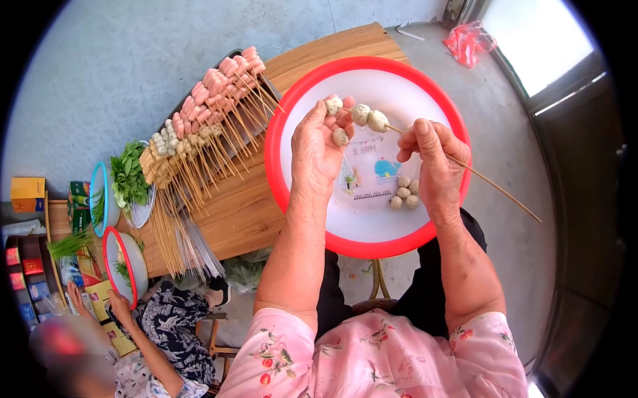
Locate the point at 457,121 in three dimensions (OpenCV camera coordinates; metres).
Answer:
(0.254, -0.141, 0.296)

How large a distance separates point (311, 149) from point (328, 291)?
25.1 centimetres

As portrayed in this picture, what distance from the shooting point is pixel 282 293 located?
10.10 inches

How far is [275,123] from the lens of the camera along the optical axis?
1.197ft

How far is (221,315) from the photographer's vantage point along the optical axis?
0.854 meters

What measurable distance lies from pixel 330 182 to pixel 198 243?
1.609 ft

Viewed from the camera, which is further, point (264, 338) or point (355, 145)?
point (355, 145)

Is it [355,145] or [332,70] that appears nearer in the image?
[332,70]

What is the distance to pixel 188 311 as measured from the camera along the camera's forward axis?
20.58 inches

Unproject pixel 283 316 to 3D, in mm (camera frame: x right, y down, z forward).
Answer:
(-46, 155, 239)

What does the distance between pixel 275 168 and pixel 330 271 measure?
22.1 cm

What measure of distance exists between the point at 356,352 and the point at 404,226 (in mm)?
263

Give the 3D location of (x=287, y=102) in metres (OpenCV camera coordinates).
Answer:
(-0.059, -0.184, 0.361)

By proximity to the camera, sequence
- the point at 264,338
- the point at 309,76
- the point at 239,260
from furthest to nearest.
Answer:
the point at 239,260 → the point at 309,76 → the point at 264,338

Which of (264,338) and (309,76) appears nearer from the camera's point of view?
(264,338)

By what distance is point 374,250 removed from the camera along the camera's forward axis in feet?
1.062

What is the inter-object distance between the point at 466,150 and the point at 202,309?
0.866 m

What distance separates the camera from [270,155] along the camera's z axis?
0.365 metres

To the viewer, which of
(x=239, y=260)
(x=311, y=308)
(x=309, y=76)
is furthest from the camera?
(x=239, y=260)

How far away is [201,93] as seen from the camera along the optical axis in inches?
15.60

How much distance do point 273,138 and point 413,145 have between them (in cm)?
24.7

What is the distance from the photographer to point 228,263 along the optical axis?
76.0 centimetres

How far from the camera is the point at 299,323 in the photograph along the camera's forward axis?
0.243 m
